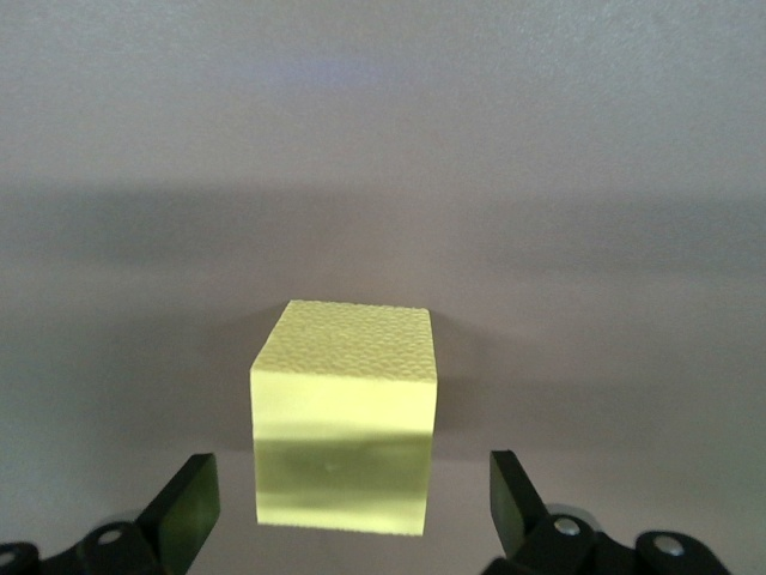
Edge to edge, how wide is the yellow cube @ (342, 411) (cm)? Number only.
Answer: 5.4
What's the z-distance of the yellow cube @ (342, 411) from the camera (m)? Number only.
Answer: 0.133
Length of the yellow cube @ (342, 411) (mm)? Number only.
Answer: 80
